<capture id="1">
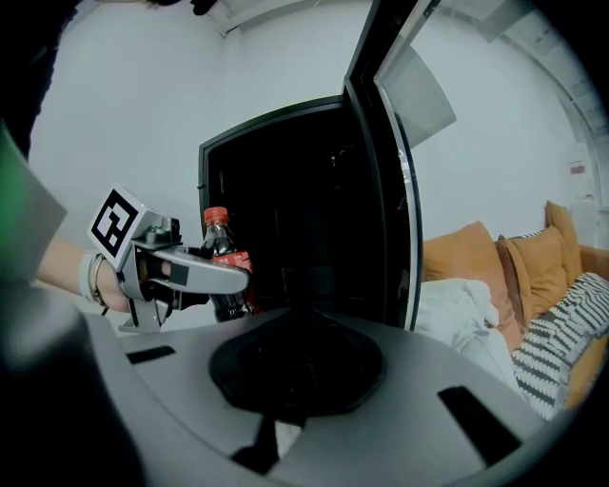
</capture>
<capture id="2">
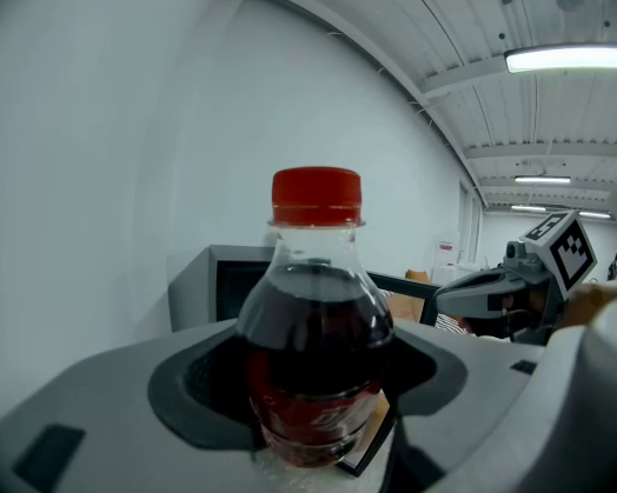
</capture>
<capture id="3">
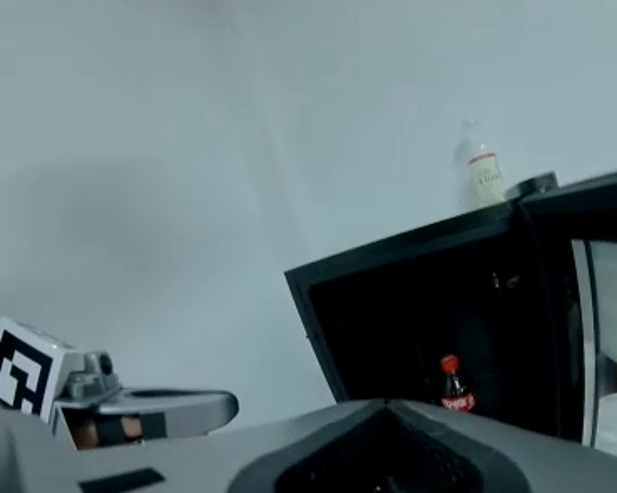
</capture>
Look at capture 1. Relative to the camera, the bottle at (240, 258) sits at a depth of 154mm.
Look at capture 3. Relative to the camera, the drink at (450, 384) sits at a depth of 327mm.
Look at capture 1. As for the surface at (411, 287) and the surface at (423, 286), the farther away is the surface at (423, 286).
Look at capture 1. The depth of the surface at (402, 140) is 133mm.
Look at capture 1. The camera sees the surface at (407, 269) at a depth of 152mm.
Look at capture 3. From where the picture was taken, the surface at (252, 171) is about 882mm away.
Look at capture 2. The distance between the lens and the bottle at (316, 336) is 74mm.
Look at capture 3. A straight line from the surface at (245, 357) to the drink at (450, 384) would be 534mm long.
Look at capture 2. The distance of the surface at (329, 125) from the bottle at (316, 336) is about 1272mm.
